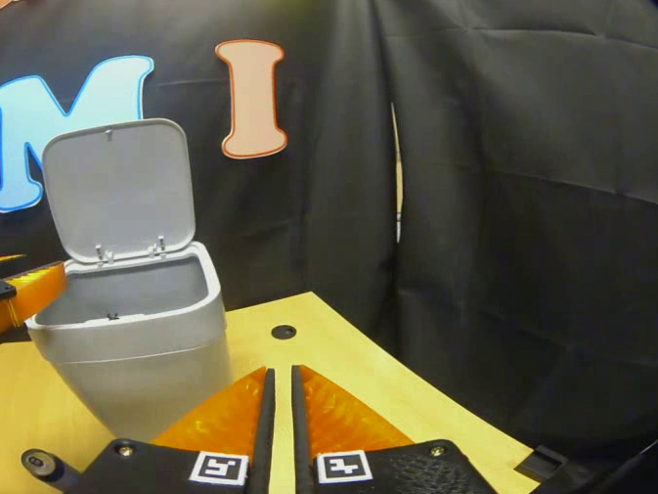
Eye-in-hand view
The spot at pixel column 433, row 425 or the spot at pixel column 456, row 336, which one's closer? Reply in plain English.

Pretty sure it's the spot at pixel column 433, row 425.

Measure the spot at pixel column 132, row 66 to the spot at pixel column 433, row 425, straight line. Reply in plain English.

They're about 86.0 cm apart.

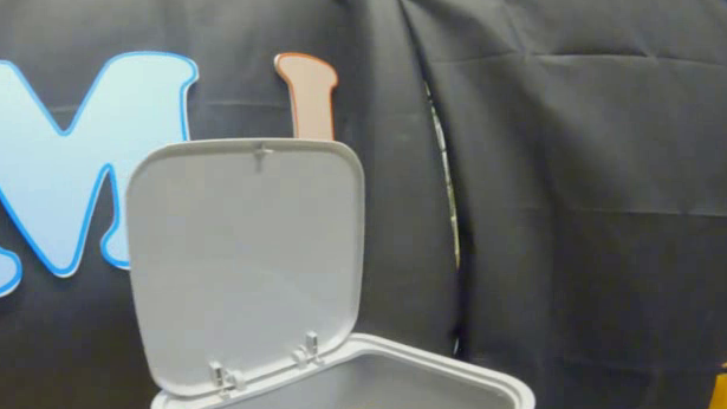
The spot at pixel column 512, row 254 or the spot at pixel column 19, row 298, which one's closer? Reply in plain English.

Pretty sure it's the spot at pixel column 19, row 298.

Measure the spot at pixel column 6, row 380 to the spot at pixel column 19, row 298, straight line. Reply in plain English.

They're about 11.2 cm apart.

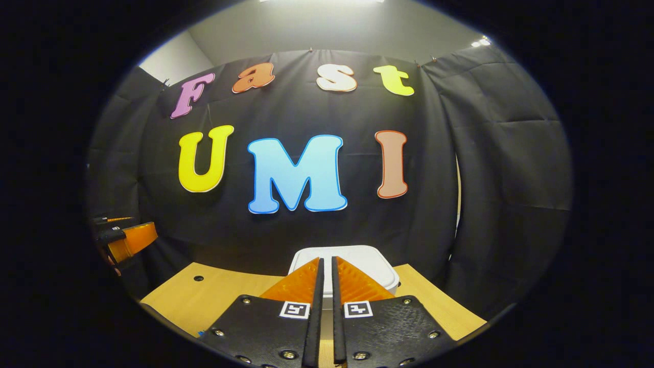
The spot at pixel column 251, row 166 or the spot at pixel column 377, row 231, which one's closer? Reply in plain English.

Pretty sure it's the spot at pixel column 251, row 166.

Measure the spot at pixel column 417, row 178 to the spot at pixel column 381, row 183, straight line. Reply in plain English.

They're about 19.0 cm apart.

